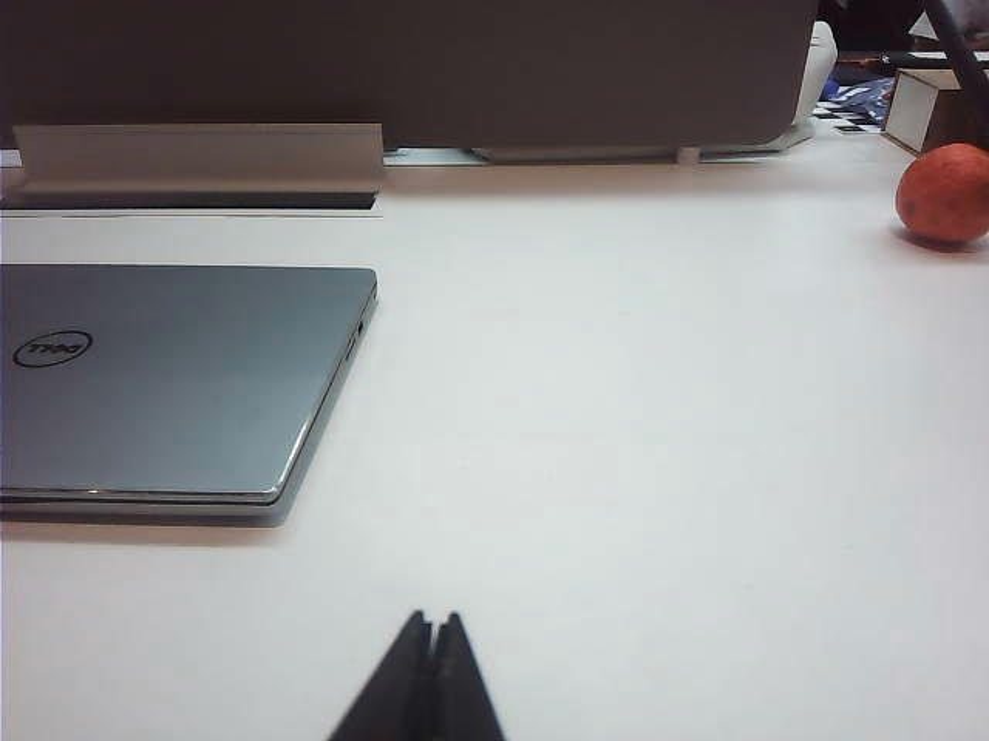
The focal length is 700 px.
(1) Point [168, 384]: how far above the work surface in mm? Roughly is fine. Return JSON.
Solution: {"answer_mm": 20}
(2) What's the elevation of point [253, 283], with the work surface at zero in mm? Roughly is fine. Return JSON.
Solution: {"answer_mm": 21}
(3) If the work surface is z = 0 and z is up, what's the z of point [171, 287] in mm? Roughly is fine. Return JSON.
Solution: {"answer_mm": 22}
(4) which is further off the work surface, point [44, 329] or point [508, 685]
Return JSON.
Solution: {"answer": "point [44, 329]"}
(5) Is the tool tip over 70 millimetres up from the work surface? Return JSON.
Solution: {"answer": true}
